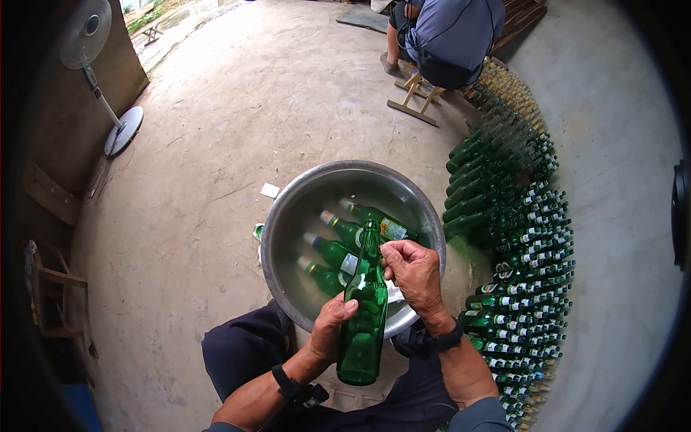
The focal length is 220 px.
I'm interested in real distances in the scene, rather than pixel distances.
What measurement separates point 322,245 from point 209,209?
55.3 centimetres

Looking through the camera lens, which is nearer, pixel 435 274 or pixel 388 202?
pixel 435 274

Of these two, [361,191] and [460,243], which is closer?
[361,191]

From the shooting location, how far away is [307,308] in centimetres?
48.6

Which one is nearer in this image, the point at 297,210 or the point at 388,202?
the point at 297,210

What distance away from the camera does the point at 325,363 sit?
0.29 m

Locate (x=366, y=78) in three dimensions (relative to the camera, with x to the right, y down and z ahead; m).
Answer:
(0.084, -0.839, 1.157)

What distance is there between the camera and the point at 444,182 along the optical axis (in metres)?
1.02

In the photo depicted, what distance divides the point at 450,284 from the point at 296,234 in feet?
2.31

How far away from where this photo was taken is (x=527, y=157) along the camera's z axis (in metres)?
1.01

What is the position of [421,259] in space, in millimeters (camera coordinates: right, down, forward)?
(97, 61, 299)

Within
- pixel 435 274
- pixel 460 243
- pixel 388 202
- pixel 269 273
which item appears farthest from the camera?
pixel 460 243

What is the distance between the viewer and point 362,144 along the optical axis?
39.09 inches

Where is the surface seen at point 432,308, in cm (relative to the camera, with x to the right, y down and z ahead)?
(11.2, 12.8, 27.7)

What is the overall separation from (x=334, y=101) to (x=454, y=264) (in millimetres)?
996

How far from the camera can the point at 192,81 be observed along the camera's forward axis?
933 mm

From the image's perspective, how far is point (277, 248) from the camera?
1.673 feet

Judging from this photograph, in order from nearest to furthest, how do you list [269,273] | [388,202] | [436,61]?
1. [269,273]
2. [388,202]
3. [436,61]

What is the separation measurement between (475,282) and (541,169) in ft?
3.38

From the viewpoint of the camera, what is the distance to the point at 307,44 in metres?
1.21

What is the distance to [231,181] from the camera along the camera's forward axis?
0.81 metres

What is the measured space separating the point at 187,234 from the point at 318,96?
91.7cm

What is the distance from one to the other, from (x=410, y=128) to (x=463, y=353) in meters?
1.08
